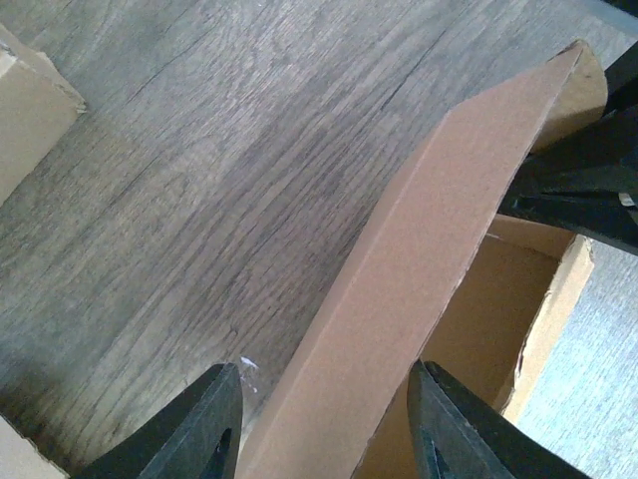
Prompt: Does the surface at (238, 303) sit beyond the 100 mm mark from the camera? Answer yes or no.
Response: Yes

Prompt: what depth is the surface at (604, 234) at
Response: Somewhere near 139 mm.

Prompt: How long would a straight line from the surface at (286, 203) to the surface at (65, 297) be?
Response: About 161 mm.

Prompt: Guess how far the surface at (256, 292) is from the lens.
Response: 255 mm or so.

Prompt: i need the depth for the surface at (65, 297)
Response: I'd say 259 mm.

Prompt: Estimate the real-world distance between the surface at (615, 38) and the surface at (604, 234).
Response: My estimate is 213 mm.

Prompt: How much distance separates the camera from the surface at (279, 310)?
Response: I'd estimate 253 mm.

